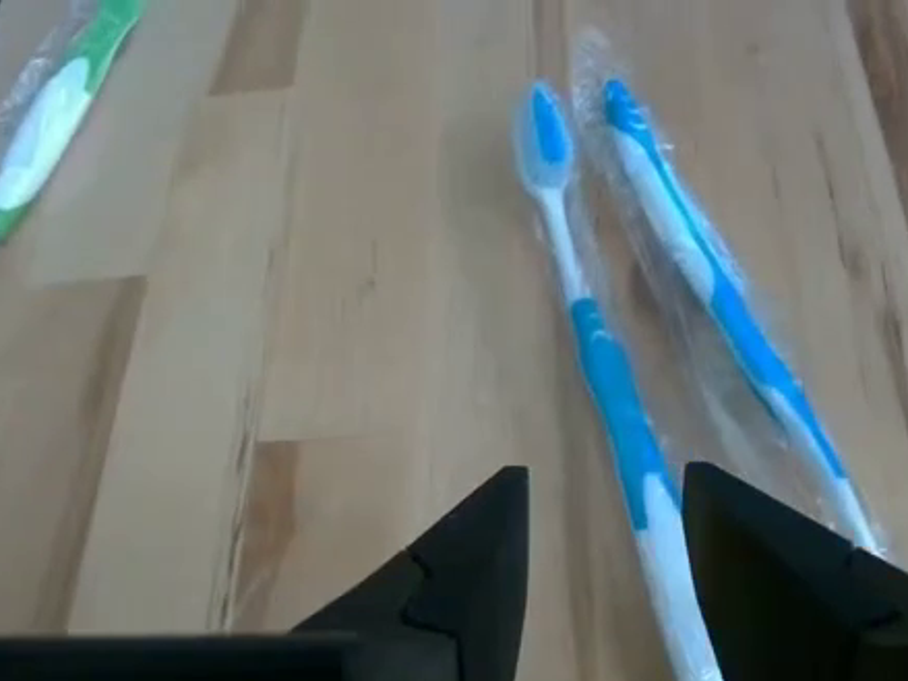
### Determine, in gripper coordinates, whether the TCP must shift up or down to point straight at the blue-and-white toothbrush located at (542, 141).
In the gripper frame, pointing straight at the blue-and-white toothbrush located at (542, 141) requires the gripper to move up.

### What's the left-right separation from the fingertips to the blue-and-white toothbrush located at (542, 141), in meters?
0.014 m to the left, more or less.

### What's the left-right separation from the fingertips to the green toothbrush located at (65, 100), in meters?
0.177 m to the left, more or less.

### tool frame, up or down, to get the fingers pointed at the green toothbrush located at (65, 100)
To aim directly at the green toothbrush located at (65, 100), the end effector must shift, in its own frame, up.

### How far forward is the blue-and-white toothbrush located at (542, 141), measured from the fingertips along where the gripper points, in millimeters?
I'd say 108 mm.

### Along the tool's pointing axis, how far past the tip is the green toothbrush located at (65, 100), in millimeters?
The green toothbrush located at (65, 100) is 148 mm ahead.

